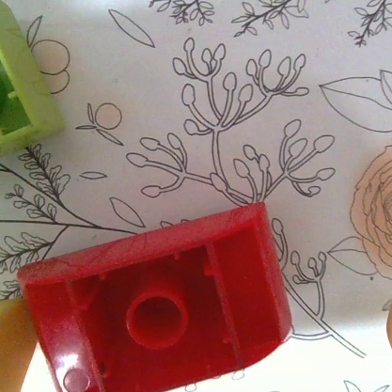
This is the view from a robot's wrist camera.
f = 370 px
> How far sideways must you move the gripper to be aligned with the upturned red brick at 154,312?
1.3 cm left to line up with the upturned red brick at 154,312.
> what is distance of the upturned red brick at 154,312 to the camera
Maybe 8.2 cm.
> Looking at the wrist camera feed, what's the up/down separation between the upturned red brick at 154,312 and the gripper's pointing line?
0.9 cm up relative to the gripper axis.
